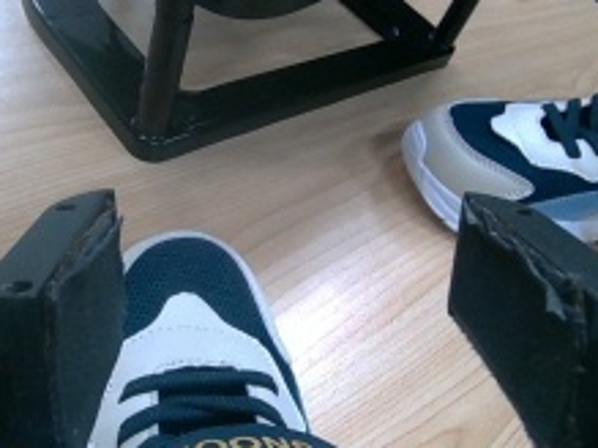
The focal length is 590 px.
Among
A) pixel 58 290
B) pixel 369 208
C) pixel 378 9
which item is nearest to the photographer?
pixel 58 290

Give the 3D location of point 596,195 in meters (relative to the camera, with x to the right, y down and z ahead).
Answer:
(0.151, -0.014, 0.316)

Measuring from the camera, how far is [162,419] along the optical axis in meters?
0.147

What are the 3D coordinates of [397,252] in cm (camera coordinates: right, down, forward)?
(5.0, 1.5, 30.9)

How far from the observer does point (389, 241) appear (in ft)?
1.024

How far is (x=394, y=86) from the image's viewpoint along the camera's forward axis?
16.02 inches

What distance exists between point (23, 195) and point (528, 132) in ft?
0.827

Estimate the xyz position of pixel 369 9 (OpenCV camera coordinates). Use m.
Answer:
(0.051, -0.157, 0.445)

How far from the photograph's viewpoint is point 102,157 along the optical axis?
0.282 m

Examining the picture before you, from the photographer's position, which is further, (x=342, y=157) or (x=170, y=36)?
(x=342, y=157)

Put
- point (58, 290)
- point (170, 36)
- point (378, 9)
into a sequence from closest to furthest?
point (58, 290), point (170, 36), point (378, 9)

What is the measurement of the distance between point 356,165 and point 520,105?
0.094 meters

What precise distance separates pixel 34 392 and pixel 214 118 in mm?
249

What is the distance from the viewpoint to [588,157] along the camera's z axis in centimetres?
31.4

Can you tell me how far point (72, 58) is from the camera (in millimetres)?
303

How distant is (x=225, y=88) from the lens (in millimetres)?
327

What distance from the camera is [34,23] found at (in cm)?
31.9

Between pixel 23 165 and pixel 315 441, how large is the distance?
19.8 cm

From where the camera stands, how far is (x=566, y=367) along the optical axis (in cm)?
8.1

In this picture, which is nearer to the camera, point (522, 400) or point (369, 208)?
point (522, 400)

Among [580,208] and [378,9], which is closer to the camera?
[580,208]

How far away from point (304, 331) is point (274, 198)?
0.077 meters

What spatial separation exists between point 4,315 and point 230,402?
9.6 cm
